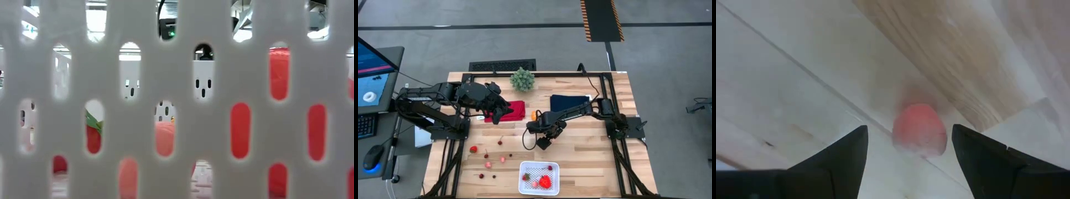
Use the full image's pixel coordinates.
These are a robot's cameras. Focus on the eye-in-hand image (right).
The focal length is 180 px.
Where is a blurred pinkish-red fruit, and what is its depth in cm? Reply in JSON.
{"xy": [920, 130], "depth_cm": 10.0}
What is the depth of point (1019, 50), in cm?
9.1
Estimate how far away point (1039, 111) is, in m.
0.112
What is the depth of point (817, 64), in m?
0.100
